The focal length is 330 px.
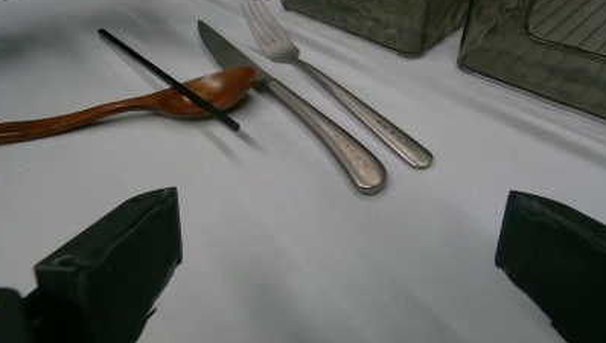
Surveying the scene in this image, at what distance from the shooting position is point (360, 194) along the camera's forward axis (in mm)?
157

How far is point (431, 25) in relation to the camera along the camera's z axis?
21.5cm

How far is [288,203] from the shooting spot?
0.521ft

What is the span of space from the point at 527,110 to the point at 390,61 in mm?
88

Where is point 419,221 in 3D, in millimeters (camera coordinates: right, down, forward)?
(51, 22, 143)

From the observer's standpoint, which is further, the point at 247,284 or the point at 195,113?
the point at 195,113

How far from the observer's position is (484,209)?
143 millimetres

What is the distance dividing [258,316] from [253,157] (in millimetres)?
85

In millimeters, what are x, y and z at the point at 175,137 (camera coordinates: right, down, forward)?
(-77, -20, 202)

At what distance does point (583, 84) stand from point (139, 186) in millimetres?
236

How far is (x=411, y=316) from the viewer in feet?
0.389

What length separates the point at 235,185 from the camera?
0.171 meters

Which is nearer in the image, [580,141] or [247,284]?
[247,284]

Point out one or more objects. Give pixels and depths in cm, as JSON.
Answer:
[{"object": "steel knife", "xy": [309, 121], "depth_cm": 19.3}, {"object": "brown wooden spoon", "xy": [73, 121], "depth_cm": 21.5}, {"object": "steel fork", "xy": [340, 89], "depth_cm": 20.8}]

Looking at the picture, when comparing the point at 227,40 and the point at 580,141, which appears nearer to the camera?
the point at 580,141

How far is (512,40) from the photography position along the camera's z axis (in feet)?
0.582

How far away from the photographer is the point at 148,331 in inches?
5.01

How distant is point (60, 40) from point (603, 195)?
0.433 m
